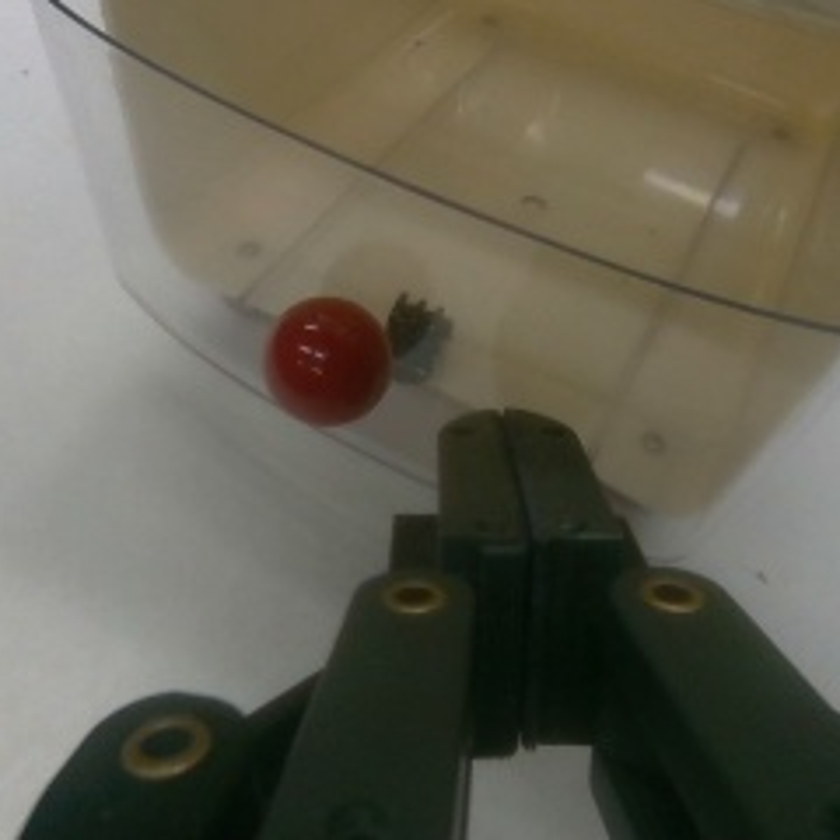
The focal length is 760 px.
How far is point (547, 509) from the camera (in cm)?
8.0
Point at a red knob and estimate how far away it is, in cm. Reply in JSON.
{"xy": [327, 355], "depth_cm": 8.3}
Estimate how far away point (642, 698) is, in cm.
6.1
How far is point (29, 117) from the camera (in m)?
0.210
